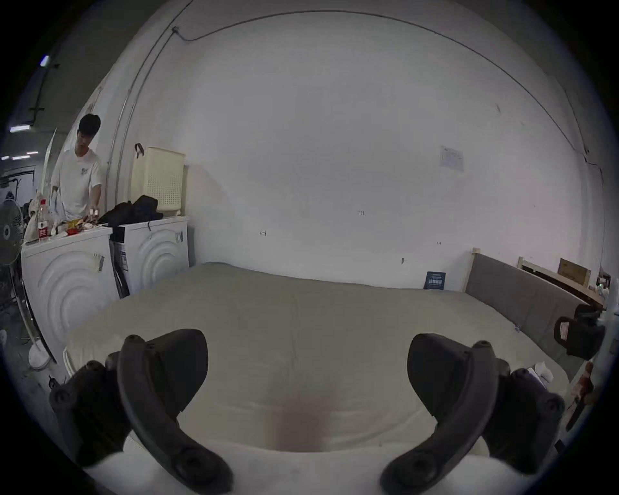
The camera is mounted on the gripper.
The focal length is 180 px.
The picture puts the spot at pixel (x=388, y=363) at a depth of 0.47 meters.
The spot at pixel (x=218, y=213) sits 1.24 meters from the camera.
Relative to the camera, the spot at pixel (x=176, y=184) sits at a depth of 1.10 meters.
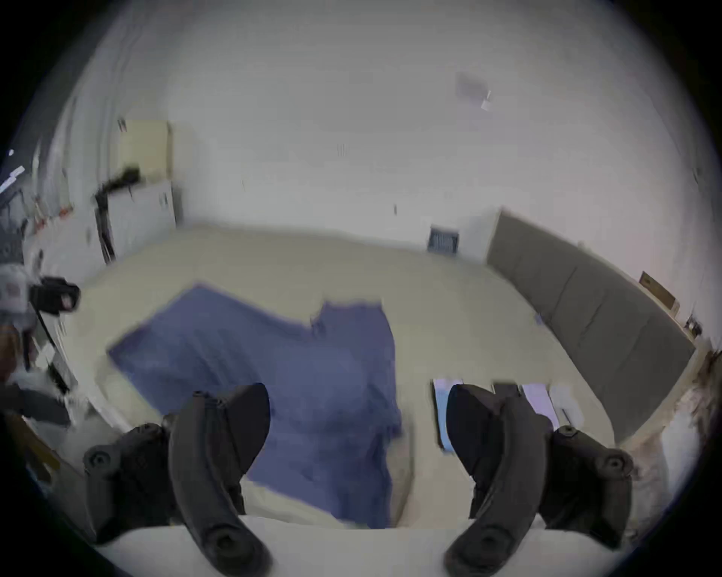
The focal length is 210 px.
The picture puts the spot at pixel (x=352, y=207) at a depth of 1.14 meters.
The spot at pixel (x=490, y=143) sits 0.86 meters from the camera.
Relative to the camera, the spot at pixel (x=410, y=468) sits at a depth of 0.25 meters.
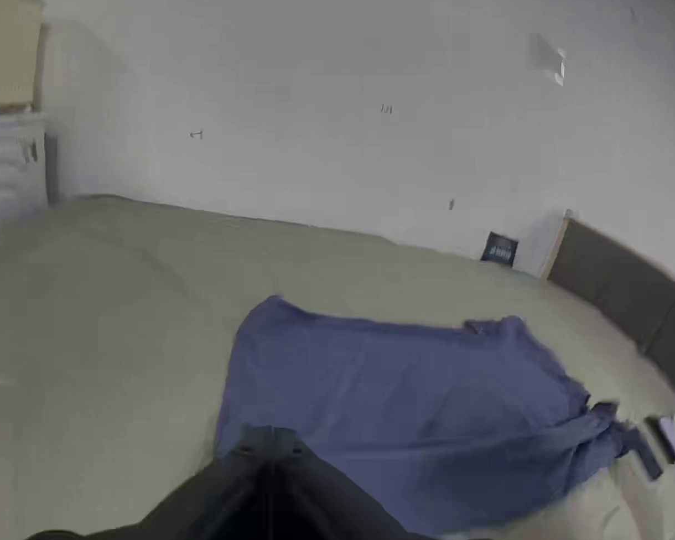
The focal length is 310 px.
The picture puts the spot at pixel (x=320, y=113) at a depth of 1.01 meters.
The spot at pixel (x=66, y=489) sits 0.15 meters from the camera.
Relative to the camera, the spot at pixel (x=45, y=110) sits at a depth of 0.79 meters.
